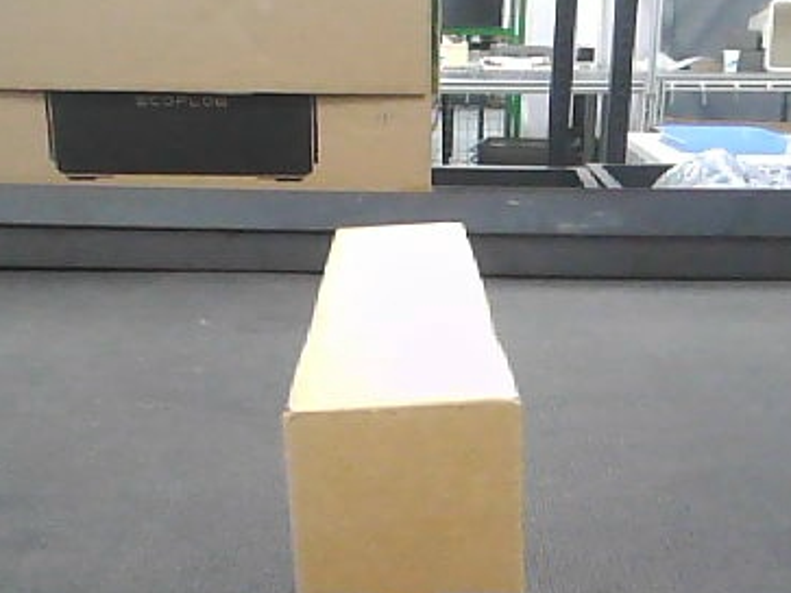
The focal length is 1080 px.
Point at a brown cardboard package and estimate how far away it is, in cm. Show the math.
Pixel: (402, 421)
Opposite edges: (287, 446), (521, 430)
Span in the image = sqrt((521 - 287)^2 + (446 - 430)^2) = 235 px
Physical span: about 4.4 cm
Distance from the camera = focal length * physical span / span in the image = 1080 * 4.4 / 235 = 20.2 cm
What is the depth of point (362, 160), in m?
1.01
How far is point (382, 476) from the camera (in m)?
0.20
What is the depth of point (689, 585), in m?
0.47
